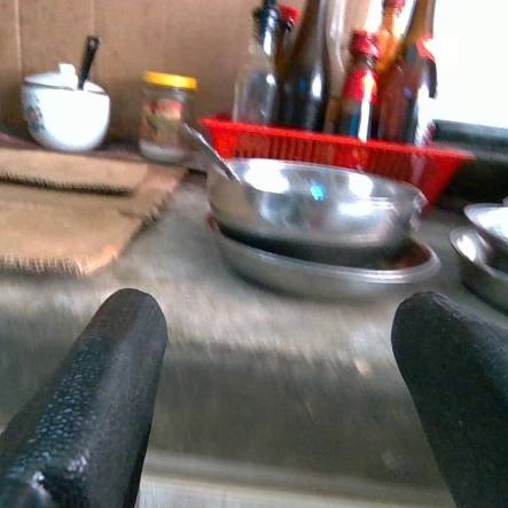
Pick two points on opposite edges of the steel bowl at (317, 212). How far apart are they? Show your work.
Real size ~ 13.7 cm
Edges: (208, 194), (415, 229)
Size in pixels = sqrt((415 - 208)**2 + (229 - 194)**2) = 210 px
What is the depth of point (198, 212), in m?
0.467
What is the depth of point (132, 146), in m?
0.734
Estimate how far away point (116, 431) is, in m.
0.064
